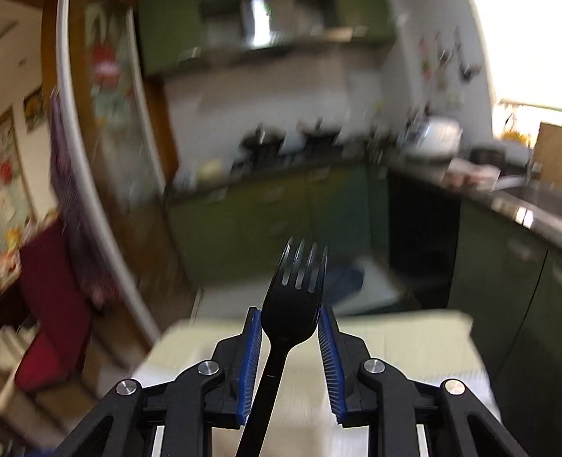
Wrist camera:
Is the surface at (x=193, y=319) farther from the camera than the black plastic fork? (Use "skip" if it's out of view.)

Yes.

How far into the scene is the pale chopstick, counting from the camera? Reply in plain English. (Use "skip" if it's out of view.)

skip

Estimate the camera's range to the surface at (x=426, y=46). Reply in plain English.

The distance from the camera to the surface at (x=426, y=46) is 1.30m.

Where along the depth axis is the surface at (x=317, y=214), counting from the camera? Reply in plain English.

The surface at (x=317, y=214) appears at a camera distance of 1.73m.

